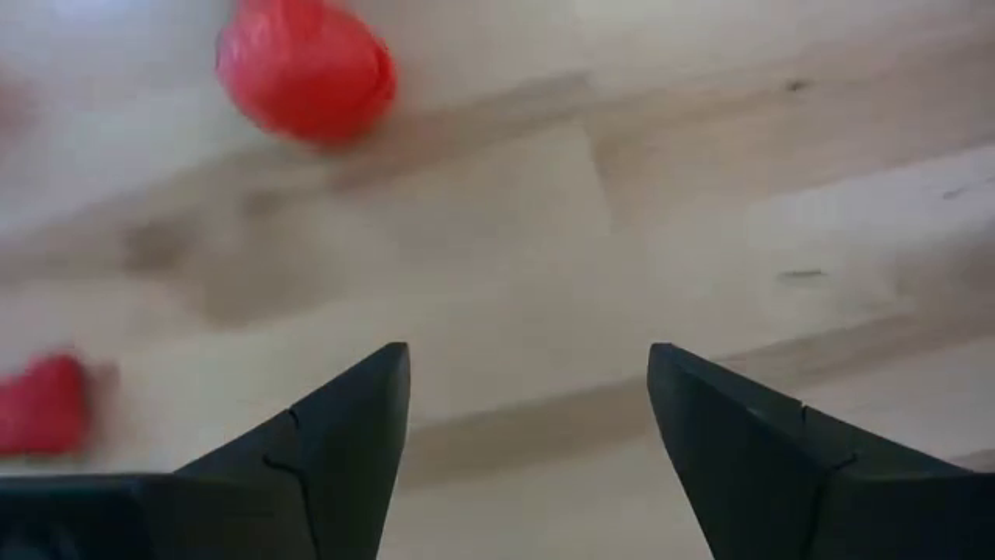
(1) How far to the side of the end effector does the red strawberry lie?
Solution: 0.151 metres to the left
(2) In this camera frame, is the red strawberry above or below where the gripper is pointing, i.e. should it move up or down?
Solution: Down
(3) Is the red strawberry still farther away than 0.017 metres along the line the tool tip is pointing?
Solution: Yes
